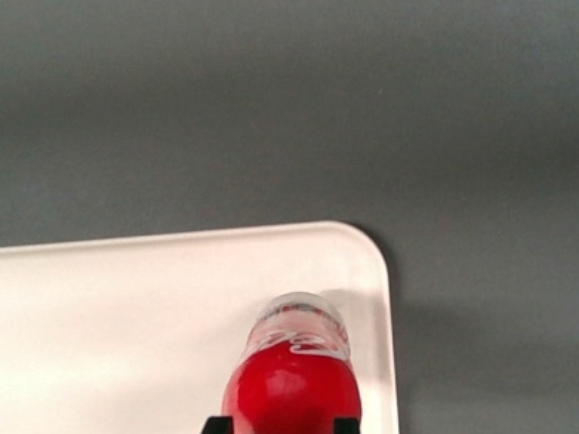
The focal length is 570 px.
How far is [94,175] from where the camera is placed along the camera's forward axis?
1.184 feet

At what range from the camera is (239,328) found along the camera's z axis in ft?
1.135

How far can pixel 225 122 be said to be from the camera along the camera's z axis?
34.7cm

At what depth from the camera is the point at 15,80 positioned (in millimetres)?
368

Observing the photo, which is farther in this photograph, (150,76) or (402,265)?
(150,76)

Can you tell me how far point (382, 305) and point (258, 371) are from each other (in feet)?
0.529

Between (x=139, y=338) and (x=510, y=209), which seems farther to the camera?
(x=139, y=338)

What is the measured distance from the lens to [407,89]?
0.330 metres

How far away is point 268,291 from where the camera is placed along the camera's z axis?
1.126 feet

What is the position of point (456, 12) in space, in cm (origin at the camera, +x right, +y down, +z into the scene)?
(9.4, -11.5, 32.5)

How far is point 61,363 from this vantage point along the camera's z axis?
36.6cm

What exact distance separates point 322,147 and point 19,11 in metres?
0.208

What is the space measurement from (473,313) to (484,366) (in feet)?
0.106

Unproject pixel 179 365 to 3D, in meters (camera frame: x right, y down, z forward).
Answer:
(-0.068, 0.092, 0.352)

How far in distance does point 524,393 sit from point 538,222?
9.9cm

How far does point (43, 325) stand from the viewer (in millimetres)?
368

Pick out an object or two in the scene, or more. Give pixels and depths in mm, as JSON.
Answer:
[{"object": "tray", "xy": [37, 372], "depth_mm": 369}, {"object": "bottle", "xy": [290, 394], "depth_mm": 171}]
